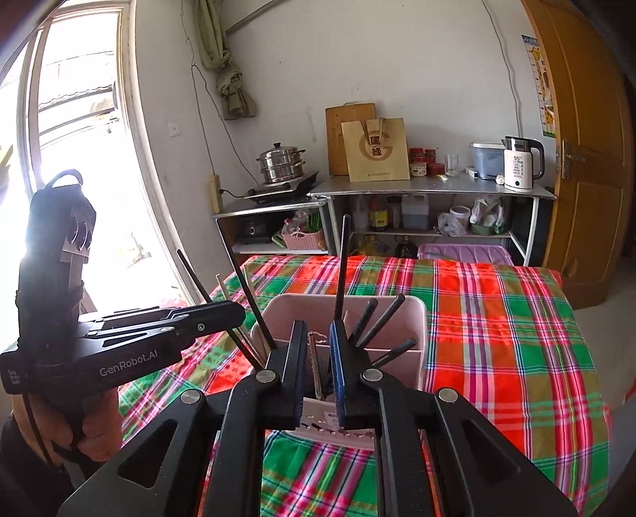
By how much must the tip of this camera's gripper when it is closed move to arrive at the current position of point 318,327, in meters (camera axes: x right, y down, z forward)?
(0.002, 0.025, 0.116)

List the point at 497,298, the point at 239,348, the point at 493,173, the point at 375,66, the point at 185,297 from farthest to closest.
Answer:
the point at 185,297 > the point at 375,66 > the point at 493,173 > the point at 497,298 > the point at 239,348

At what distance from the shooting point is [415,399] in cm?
6.9

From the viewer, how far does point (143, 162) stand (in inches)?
38.27

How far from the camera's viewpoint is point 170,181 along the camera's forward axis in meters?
1.09

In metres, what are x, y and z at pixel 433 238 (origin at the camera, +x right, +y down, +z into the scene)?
(0.694, -0.170, 1.329)

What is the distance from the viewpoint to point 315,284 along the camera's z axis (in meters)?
0.50

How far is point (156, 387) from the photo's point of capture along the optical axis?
31.3 centimetres

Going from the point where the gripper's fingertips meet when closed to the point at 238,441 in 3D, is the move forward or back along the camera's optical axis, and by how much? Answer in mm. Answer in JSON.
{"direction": "back", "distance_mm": 81}

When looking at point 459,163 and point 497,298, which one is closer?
point 497,298

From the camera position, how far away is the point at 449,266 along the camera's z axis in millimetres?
458

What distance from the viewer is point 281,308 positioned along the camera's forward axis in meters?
0.24

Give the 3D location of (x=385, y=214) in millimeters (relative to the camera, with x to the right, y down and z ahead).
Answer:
(404, -306, 1365)

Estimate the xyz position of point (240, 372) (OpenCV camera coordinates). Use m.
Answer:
(-0.113, 0.157, 0.327)

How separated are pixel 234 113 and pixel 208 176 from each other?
1.674ft

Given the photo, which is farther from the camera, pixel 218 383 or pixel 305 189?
pixel 305 189

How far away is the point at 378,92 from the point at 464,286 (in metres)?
1.27

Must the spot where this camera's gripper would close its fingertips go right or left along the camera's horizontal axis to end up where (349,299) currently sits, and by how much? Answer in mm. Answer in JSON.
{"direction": "right", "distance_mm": 30}

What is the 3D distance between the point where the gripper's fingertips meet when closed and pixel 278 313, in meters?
0.12

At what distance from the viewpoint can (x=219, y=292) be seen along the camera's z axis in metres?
0.53

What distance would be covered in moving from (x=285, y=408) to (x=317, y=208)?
3.981 ft

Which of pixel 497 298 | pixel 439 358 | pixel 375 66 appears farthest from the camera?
pixel 375 66

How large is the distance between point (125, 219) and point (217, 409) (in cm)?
397.2

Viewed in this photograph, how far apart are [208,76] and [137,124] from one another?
0.58 m

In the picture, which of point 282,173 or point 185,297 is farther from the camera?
point 185,297

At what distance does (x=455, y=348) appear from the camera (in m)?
0.29

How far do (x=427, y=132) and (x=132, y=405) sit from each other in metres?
1.61
